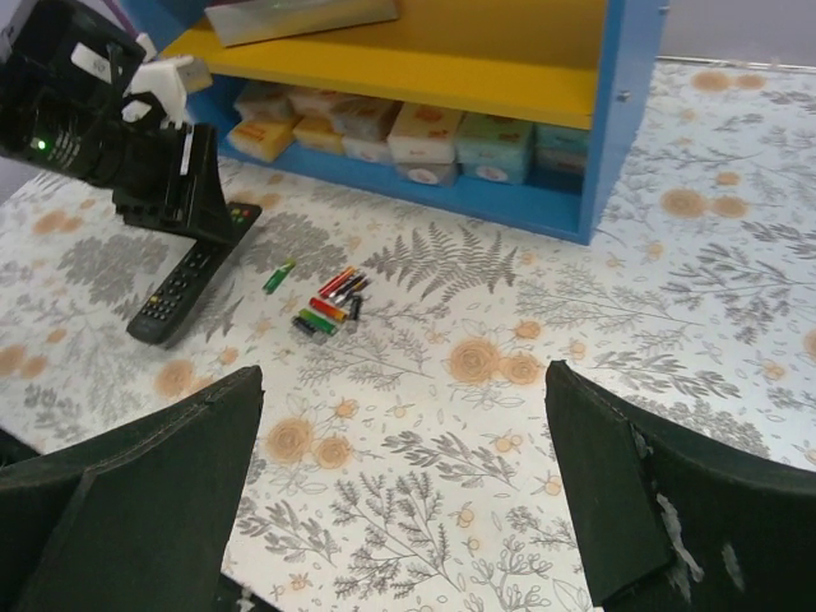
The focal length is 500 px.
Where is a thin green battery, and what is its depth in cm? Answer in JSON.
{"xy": [282, 273], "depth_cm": 52.6}
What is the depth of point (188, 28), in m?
0.579
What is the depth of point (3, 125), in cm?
34.1
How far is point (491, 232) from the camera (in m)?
0.511
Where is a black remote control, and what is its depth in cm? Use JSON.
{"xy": [168, 306], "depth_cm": 48.6}
